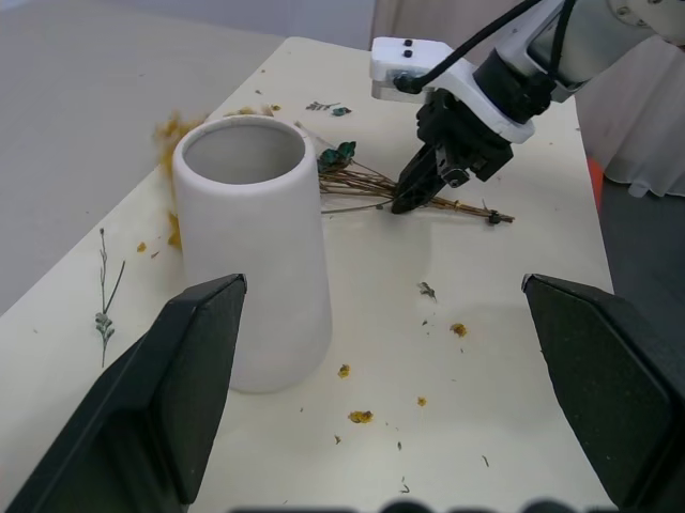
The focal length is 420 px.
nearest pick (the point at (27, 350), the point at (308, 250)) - The point at (308, 250).
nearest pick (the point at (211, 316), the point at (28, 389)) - The point at (211, 316).
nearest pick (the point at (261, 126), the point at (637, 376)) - The point at (637, 376).
